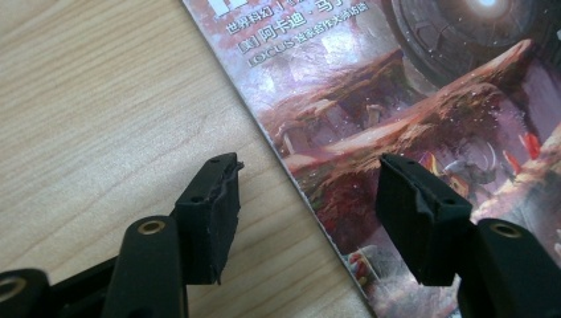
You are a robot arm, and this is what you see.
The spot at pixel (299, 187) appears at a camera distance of 11 centimeters.
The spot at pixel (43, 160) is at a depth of 11 centimeters.
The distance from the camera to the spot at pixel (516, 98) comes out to 13 centimeters.
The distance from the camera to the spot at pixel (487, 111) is 12 centimeters.
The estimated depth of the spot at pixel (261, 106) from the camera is 12 centimeters.
